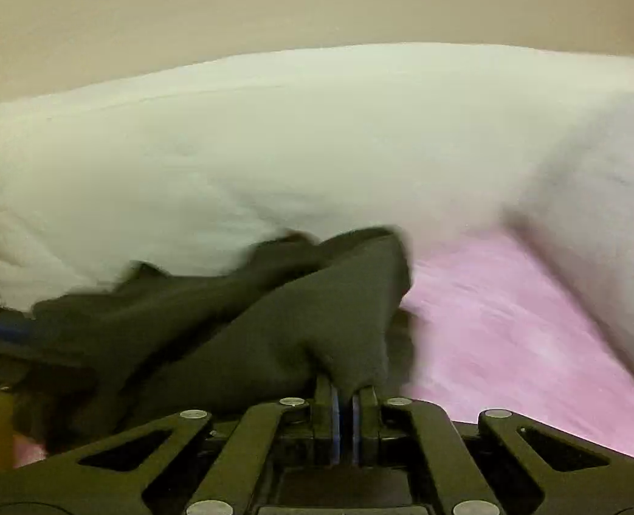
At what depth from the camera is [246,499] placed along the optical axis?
0.059m

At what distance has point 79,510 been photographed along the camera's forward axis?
0.169ft

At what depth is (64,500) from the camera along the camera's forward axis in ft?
0.174

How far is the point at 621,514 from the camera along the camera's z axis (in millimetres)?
46

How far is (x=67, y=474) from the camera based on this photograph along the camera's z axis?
6.0 centimetres

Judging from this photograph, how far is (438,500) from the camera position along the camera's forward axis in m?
0.058

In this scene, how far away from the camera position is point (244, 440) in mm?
78

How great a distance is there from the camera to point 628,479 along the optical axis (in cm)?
5.4
